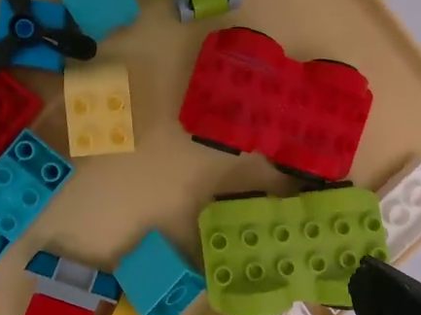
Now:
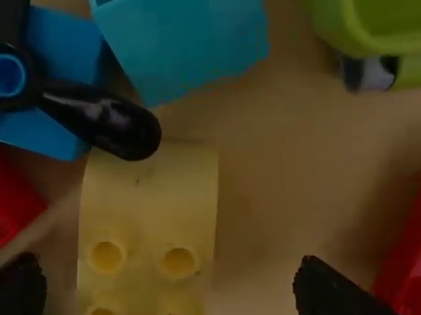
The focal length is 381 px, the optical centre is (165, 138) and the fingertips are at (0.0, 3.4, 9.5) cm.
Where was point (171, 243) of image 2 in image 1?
[109, 96]
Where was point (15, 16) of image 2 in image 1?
[25, 2]
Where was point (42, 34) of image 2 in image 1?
[37, 11]
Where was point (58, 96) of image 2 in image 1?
[49, 37]
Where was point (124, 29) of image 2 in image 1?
[75, 1]
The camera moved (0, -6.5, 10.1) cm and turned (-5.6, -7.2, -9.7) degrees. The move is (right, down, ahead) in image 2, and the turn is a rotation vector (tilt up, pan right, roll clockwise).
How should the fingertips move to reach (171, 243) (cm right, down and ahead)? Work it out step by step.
Match in image 1: (109, 96)
Lens distortion: small
With the camera's turn undone = (109, 96) rotated by (5.6, 7.2, 9.7) degrees = (168, 54)
Parallax in y = 54 − 243 = -189 px
Pixels from centre = 54 − 138 = -84 px
Depth = (focal length × move down − pixels from centre × move ahead) ÷ parallax = (381 × (-6.5) − (-84) × 10.1) ÷ (-189) = (-2476.5 − (-848.4)) ÷ (-189) = -1628.1 ÷ (-189) = 8.6 cm
Right of the camera = (x − centre x) × depth ÷ focal length = (171 − 165) × 8.6 ÷ 381 = 0.1 cm
Down from the camera = (y − centre y) × depth ÷ focal length = (243 − 138) × 8.6 ÷ 381 = 2.4 cm
From the fingertips = (right, down, depth) − fingertips = (0.1, 2.4, 8.6) − (0.0, 3.4, 9.5) = (0.1, -1.0, -0.9) cm
If I closed now, would that point be between the fingertips? maybe
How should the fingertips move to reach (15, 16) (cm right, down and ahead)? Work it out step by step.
Match in image 1: (25, 2)
Lens distortion: small
With the camera's turn undone = (25, 2) rotated by (5.6, 7.2, 9.7) degrees = (100, -54)
Parallax in x = 100 − 15 = 85 px
Pixels from centre = 100 − 165 = -65 px
Depth = (focal length × move right − pixels from centre × move ahead) ÷ parallax = (381 × 0 − (-65) × 10.1) ÷ 85 = (0 − (-656.5)) ÷ 85 = 656.5 ÷ 85 = 7.7 cm
Right of the camera = (x − centre x) × depth ÷ focal length = (15 − 165) × 7.7 ÷ 381 = -3.0 cm
Down from the camera = (y − centre y) × depth ÷ focal length = (16 − 138) × 7.7 ÷ 381 = -2.5 cm
From the fingertips = (right, down, depth) − fingertips = (-3.0, -2.5, 7.7) − (0.0, 3.4, 9.5) = (-3.0, -5.9, -1.8) cm
If I closed now, would that point be between the fingertips? no
